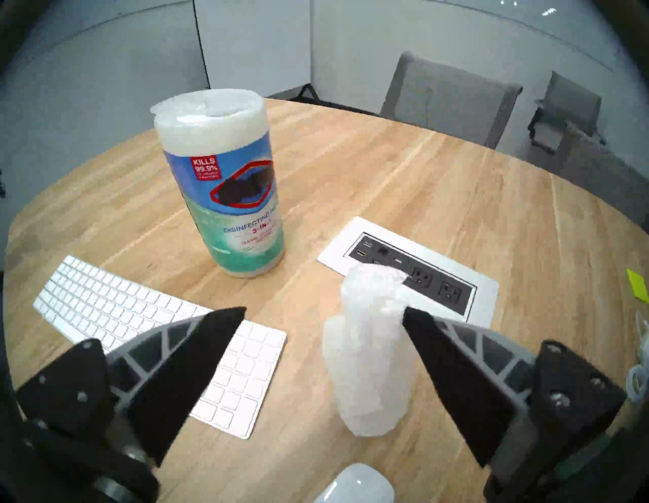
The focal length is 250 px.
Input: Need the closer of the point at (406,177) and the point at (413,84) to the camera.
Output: The point at (406,177)
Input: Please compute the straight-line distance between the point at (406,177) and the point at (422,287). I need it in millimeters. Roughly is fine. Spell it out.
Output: Two hundred seventy-eight millimetres
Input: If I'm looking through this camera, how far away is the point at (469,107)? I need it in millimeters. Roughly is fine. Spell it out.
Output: Seven hundred twenty millimetres
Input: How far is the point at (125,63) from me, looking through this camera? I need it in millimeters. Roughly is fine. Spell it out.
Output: One thousand two hundred ninety-four millimetres
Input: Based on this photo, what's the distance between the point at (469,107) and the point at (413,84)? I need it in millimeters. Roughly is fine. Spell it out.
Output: Two hundred twenty-three millimetres
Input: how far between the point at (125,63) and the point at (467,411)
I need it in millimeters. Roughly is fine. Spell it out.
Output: Two thousand two hundred twenty-seven millimetres
